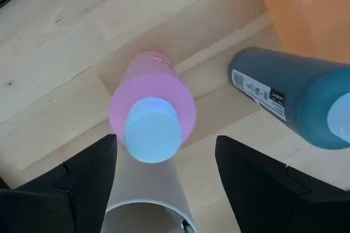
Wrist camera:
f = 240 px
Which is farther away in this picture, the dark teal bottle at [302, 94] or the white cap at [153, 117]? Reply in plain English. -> The more distant is the dark teal bottle.
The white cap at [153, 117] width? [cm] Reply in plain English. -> 2.5 cm wide.
